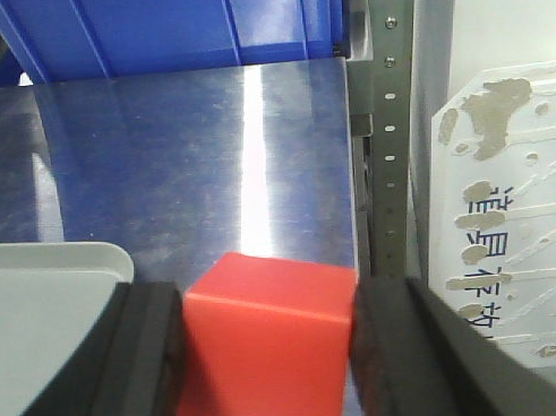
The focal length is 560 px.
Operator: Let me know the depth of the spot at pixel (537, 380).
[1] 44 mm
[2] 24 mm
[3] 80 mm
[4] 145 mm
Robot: 3
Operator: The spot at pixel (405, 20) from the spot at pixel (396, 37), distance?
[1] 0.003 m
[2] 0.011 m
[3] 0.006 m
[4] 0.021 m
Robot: 4
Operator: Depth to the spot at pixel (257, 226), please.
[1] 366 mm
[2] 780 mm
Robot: 1
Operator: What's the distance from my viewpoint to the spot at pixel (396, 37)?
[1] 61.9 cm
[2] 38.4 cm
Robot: 1
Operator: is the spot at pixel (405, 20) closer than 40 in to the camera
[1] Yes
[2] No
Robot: 1
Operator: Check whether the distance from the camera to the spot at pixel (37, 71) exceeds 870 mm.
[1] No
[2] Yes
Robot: 1
